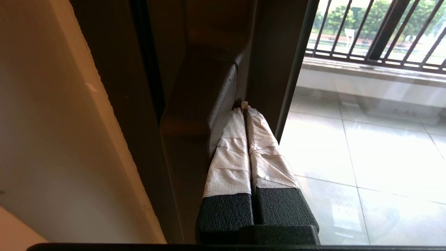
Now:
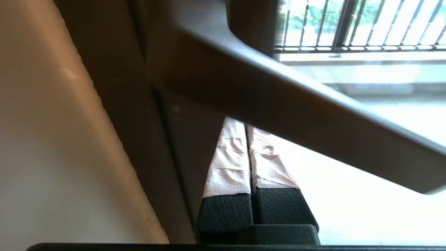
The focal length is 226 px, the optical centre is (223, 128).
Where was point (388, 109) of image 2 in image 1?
[409, 133]
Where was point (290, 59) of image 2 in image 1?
[317, 64]
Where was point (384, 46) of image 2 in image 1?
[423, 63]
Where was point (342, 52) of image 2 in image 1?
[375, 65]
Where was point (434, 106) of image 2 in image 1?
out of view
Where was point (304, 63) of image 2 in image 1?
[333, 67]
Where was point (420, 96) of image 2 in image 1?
out of view
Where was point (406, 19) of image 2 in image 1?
out of view
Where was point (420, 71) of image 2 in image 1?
out of view
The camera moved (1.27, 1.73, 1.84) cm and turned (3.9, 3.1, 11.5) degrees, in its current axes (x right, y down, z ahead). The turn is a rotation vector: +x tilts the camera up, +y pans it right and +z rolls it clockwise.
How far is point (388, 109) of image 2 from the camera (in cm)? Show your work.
Same point in image 1: (409, 133)
Lens distortion: small
Corrected for the turn = (409, 133) rotated by (-3.9, -3.1, -11.5) degrees = (388, 113)
Parallax in y = 113 - 109 = 4 px, too small to triangulate
Estimated depth ≈ 165.2 cm
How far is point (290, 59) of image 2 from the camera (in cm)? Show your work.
Same point in image 1: (317, 64)
Lens distortion: small
Corrected for the turn = (317, 64) rotated by (-3.9, -3.1, -11.5) degrees = (289, 66)
Parallax in y = 66 - 59 = 7 px, too small to triangulate
Estimated depth ≈ 174.0 cm
